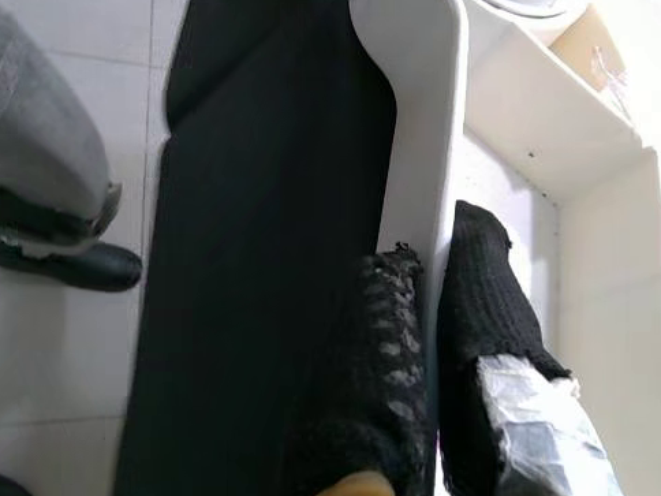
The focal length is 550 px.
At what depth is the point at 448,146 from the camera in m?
0.090

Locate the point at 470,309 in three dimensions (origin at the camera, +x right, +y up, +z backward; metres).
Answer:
(0.018, -0.008, -0.069)

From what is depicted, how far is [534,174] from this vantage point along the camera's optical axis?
8.09 inches

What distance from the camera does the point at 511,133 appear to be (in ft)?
0.627

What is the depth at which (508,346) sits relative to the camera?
6.4cm

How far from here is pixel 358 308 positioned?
6.6 cm

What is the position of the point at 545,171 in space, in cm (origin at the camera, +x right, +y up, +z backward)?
(8.3, 2.9, -20.5)

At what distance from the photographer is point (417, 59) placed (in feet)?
0.396

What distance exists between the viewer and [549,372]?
6.3 cm

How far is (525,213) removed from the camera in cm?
20.2

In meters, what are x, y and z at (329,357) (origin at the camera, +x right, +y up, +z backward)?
(0.000, -0.012, -0.063)

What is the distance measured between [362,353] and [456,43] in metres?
0.070

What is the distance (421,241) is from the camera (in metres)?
0.087

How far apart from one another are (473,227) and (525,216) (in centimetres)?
13.0

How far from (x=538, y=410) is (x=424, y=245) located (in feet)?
0.108
